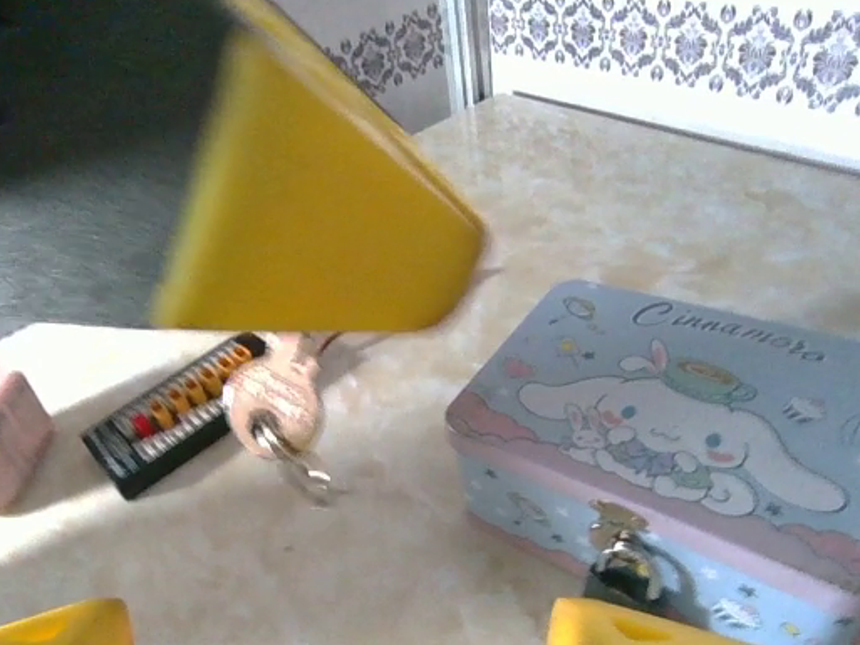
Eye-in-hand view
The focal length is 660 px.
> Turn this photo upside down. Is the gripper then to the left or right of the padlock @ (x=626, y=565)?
Right
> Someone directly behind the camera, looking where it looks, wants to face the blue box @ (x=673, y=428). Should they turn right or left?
Right
